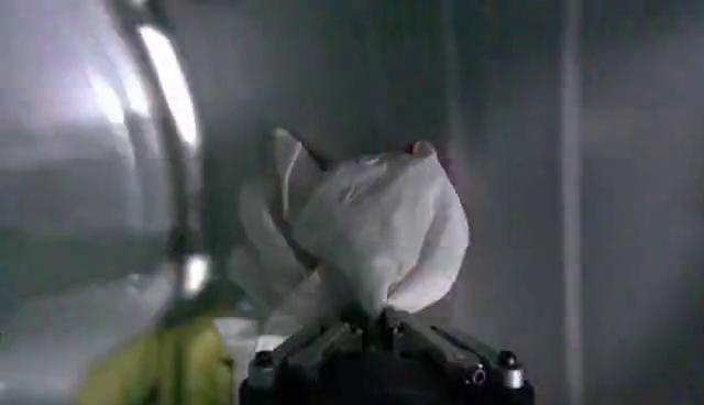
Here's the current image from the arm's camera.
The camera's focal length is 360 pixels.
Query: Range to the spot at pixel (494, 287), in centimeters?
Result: 21.9 cm.
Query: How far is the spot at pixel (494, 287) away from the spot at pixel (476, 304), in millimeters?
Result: 15 mm.
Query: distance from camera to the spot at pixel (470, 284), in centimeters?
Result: 21.8 cm.
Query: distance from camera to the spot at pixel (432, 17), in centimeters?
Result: 18.2 cm.
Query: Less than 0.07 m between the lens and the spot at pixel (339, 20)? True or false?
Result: False.
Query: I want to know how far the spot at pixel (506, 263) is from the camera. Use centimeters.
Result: 21.6 cm.
